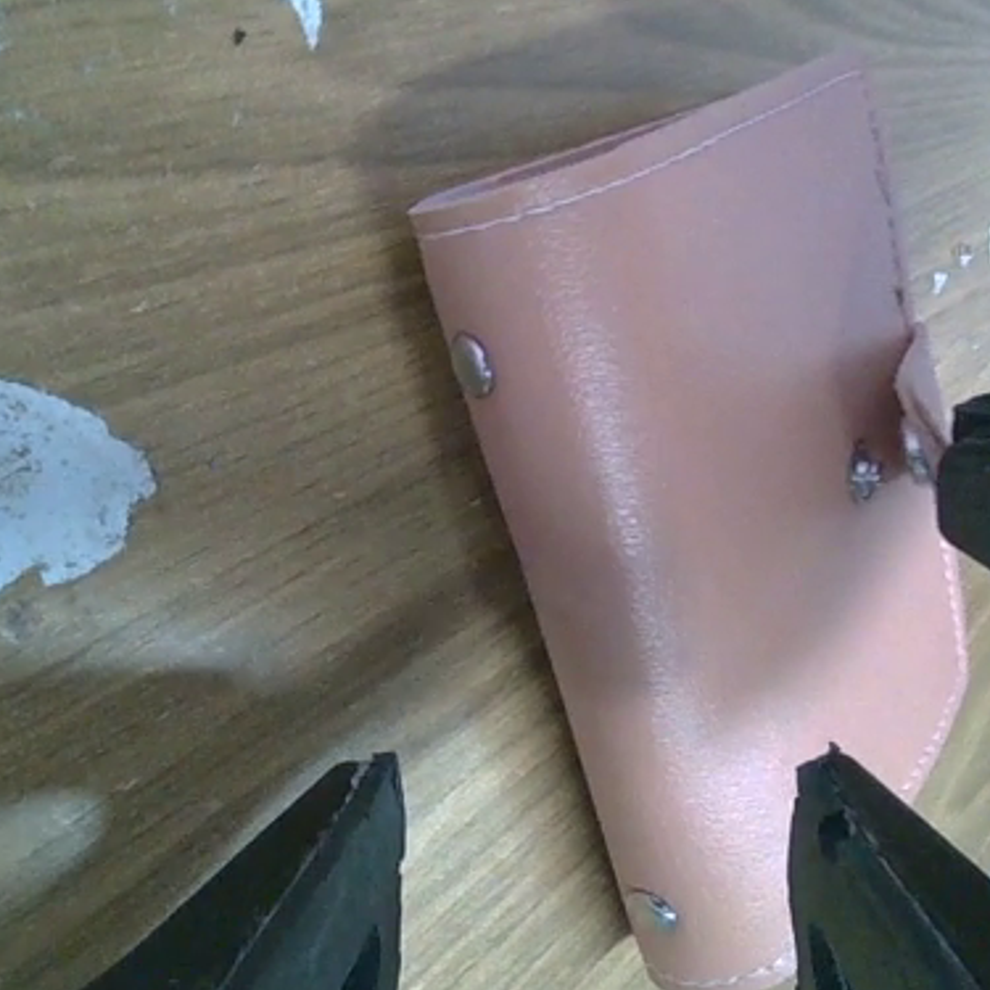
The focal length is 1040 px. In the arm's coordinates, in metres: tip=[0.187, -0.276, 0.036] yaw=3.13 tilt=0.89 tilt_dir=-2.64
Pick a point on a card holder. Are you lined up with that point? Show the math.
Card holder: at (693, 360)
Spot straight below the gripper: (408, 753)
Error right in the image ≈ 0.022 m
Error up in the image ≈ 0.043 m
Image right, in the arm's axes = (cos(yaw), sin(yaw)) = (cos(3.13), sin(3.13)) = (-1.000, 0.012)
Image up, in the arm's axes = (-sin(yaw), cos(yaw)) = (-0.012, -1.000)
Move = error right × image right + error up × image up = 0.022 × (-1.000, 0.012) + 0.043 × (-0.012, -1.000) = (-0.023, -0.043) m
New position = tip + move = (0.187, -0.276) + (-0.023, -0.043) = (0.164, -0.319) m
Distance to move = √((-0.023)² + (-0.043)²) = 0.049 m
Lined up (within 0.02 m)? 0.049 ≥ 0.02, so no
